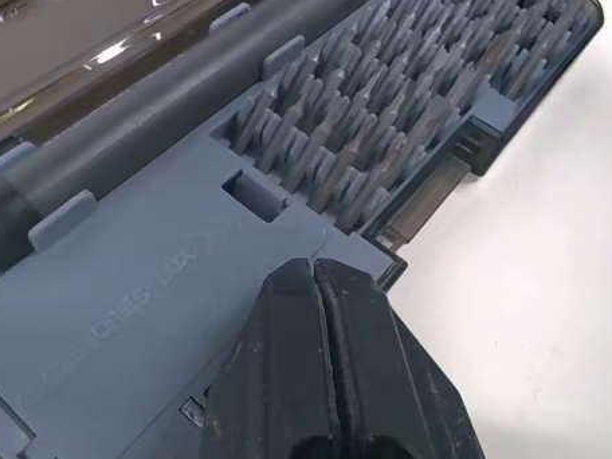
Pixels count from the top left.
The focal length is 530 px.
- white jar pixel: not in the image
- pixel of the round-barrelled driver handle: (x=176, y=99)
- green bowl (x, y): no green bowl visible
